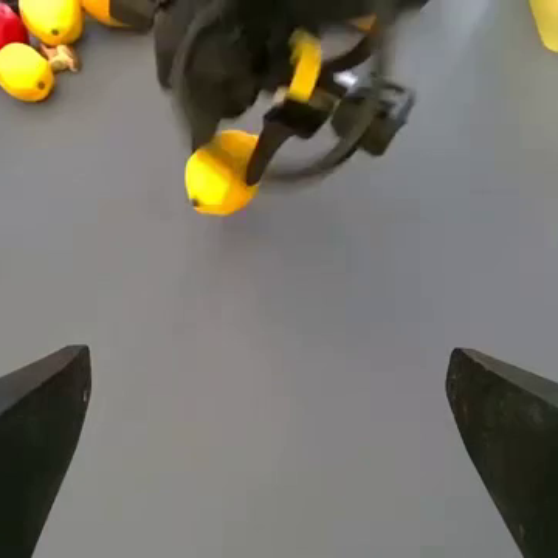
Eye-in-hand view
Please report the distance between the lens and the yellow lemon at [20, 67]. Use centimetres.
48.7 centimetres.
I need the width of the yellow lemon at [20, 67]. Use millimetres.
60 millimetres.
